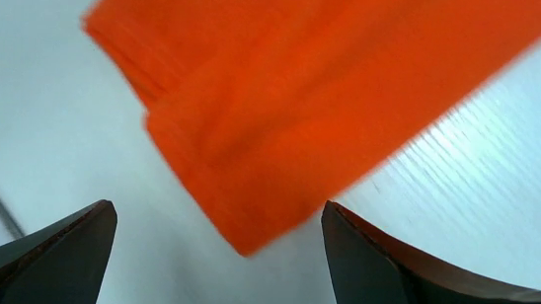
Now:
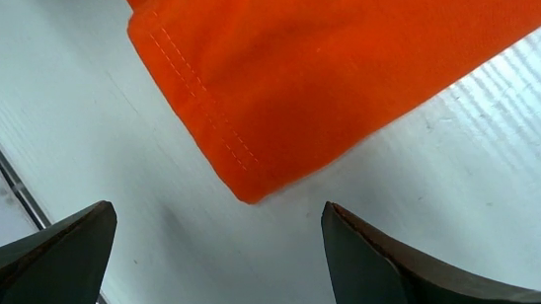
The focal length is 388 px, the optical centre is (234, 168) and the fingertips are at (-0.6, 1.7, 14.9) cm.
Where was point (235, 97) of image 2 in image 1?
[230, 174]
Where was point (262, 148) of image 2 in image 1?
[253, 211]
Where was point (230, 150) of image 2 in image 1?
[229, 214]
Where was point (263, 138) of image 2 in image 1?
[254, 204]
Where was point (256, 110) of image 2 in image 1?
[247, 183]
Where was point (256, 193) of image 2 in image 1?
[250, 247]
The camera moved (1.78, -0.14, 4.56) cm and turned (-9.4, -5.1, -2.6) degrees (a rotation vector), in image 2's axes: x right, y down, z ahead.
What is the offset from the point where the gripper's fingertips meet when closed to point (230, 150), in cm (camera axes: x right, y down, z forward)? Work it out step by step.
In image 1: (229, 214)
Lens distortion: small
Without the rotation = (229, 214) rotated by (9.4, 5.1, 2.6) degrees = (263, 151)
Disparity in x = 263 - 230 = 33 px
Pixels from centre = 263 - 234 = 29 px
Depth = (focal length · move right - pixels from centre · move ahead) / disparity = (388 · 1.78 - 29 · 4.56) / 33 = (690.64 - 132.24) / 33 = 558.4 / 33 = 16.9 cm
Right of the camera = (x - centre x) · depth / focal length = (230 - 234) · 16.9 / 388 = -0.2 cm
Down from the camera = (y - centre y) · depth / focal length = (150 - 168) · 16.9 / 388 = -0.8 cm
From the fingertips = (right, down, depth) - fingertips = (-0.2, -0.8, 16.9) - (-0.6, 1.7, 14.9) = (0.4, -2.5, 2.0) cm
Between the fingers? no
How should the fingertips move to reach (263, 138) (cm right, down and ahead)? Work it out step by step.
In image 1: (254, 204)
Lens distortion: small
Without the rotation = (254, 204) rotated by (9.4, 5.1, 2.6) degrees = (289, 142)
Disparity in x = 289 - 263 = 26 px
Pixels from centre = 289 - 234 = 55 px
Depth = (focal length · move right - pixels from centre · move ahead) / disparity = (388 · 1.78 - 55 · 4.56) / 26 = (690.64 - 250.8) / 26 = 439.84 / 26 = 16.9 cm
Right of the camera = (x - centre x) · depth / focal length = (263 - 234) · 16.9 / 388 = 1.3 cm
Down from the camera = (y - centre y) · depth / focal length = (138 - 168) · 16.9 / 388 = -1.3 cm
From the fingertips = (right, down, depth) - fingertips = (1.3, -1.3, 16.9) - (-0.6, 1.7, 14.9) = (1.9, -3.0, 2.0) cm
Between the fingers? no
